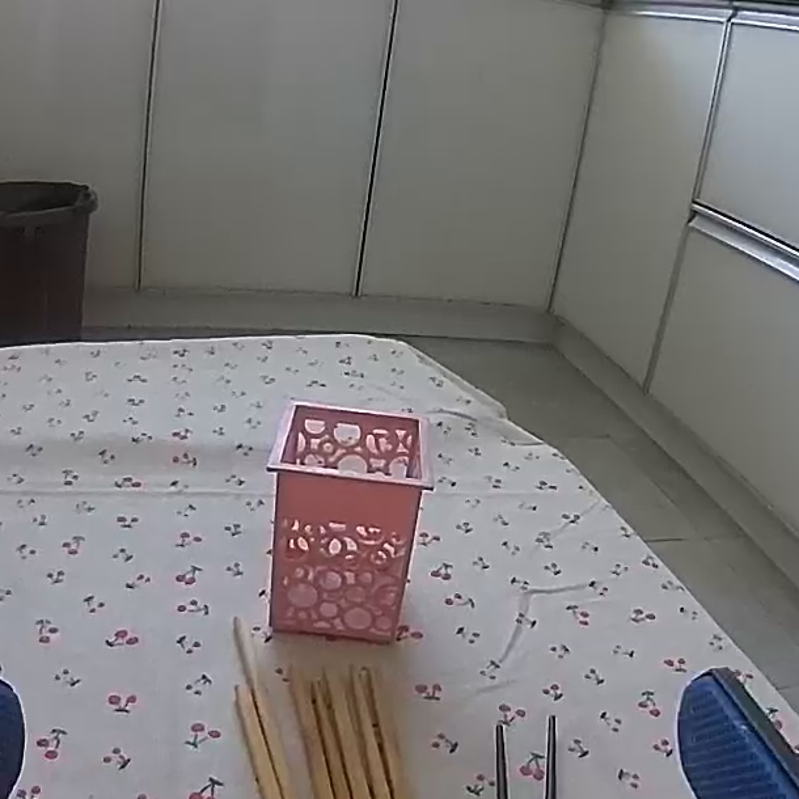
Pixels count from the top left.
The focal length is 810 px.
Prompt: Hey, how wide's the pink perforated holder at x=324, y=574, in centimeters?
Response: 7 centimeters

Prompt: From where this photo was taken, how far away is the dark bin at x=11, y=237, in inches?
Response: 40 inches

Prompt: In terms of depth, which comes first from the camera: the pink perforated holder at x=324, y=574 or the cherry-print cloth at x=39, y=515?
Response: The pink perforated holder

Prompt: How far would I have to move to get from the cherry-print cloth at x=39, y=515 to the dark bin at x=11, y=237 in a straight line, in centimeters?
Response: 70 centimeters

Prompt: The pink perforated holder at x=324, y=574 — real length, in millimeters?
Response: 120 millimeters

